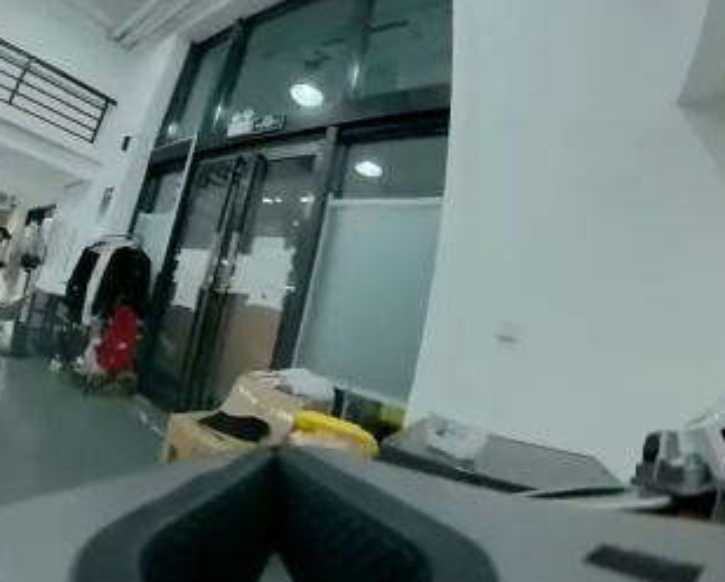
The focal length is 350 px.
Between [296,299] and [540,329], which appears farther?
[296,299]

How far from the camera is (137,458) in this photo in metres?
1.744

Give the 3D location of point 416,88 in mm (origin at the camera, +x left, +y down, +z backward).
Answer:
(-410, -1342, -2211)

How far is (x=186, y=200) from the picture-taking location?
3.075 metres

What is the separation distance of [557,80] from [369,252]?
1425 mm

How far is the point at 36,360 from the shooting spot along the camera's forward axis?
8.624ft

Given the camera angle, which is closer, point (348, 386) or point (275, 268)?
point (348, 386)

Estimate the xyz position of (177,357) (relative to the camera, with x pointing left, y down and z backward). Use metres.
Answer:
(1.561, 0.599, -2.715)

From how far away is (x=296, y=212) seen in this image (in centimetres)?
255.9

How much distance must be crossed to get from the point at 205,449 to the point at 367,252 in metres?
1.491

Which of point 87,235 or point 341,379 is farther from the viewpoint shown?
point 87,235

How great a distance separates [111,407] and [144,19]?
4955mm

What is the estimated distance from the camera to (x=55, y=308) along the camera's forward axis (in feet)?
9.154

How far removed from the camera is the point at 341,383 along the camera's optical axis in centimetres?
216.9

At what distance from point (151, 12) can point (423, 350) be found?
5.231 m

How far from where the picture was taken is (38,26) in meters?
2.555

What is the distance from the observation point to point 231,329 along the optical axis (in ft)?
8.455

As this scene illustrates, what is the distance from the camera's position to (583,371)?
140.6 centimetres

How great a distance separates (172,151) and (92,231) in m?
1.360

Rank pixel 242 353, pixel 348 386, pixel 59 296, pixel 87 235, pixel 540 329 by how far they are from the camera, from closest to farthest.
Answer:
1. pixel 540 329
2. pixel 348 386
3. pixel 242 353
4. pixel 59 296
5. pixel 87 235

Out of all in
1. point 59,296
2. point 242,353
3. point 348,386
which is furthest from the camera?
point 59,296

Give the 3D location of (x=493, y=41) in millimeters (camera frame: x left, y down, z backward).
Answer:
(-822, -1398, -1791)

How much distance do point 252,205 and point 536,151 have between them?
2084mm
